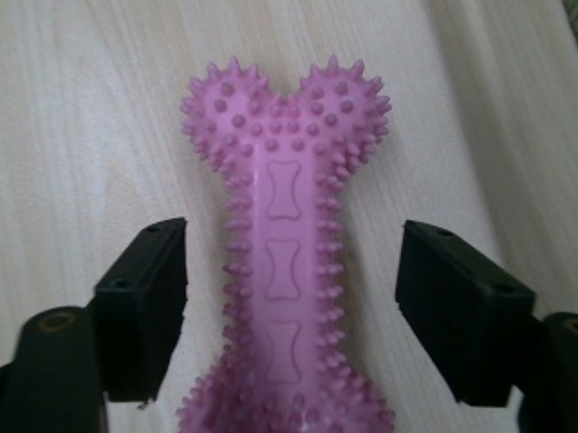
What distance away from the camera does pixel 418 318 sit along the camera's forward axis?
0.300ft

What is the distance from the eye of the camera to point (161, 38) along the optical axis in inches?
5.28

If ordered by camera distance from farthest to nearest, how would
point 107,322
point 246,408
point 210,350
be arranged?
point 210,350 → point 246,408 → point 107,322

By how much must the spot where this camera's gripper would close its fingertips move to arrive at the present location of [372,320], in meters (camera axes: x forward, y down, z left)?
(0.018, 0.027, -0.028)

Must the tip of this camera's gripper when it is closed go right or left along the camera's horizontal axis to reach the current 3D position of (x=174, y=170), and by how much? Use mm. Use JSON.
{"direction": "left", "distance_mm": 38}

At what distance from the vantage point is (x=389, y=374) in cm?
12.9

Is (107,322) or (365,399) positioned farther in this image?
(365,399)

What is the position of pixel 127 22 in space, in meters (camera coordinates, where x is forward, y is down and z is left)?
(0.134, -0.069, 0.057)

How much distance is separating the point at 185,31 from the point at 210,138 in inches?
2.08

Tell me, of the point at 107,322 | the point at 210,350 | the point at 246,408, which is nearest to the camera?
the point at 107,322

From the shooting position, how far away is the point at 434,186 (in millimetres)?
134

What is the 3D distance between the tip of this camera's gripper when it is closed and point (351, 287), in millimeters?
33

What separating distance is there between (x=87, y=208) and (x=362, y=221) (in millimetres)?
93

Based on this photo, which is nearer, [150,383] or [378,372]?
[150,383]

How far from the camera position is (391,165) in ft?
0.44

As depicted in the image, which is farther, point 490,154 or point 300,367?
point 490,154

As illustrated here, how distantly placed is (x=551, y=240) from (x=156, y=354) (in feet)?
0.42

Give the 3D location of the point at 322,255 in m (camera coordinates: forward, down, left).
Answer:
(0.105, 0.010, -0.009)

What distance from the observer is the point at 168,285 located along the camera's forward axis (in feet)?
0.26

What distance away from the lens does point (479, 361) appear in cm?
7.2

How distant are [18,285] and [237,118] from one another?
0.312 ft

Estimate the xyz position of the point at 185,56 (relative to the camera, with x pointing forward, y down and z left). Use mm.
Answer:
(134, -56, 36)

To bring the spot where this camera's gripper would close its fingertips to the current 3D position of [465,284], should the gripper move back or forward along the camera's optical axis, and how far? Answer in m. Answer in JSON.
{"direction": "back", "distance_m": 0.039}

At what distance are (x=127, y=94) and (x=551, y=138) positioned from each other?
143 millimetres

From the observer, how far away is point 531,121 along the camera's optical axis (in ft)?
0.45

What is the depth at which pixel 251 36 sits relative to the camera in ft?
0.45

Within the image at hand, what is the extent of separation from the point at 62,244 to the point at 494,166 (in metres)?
0.15
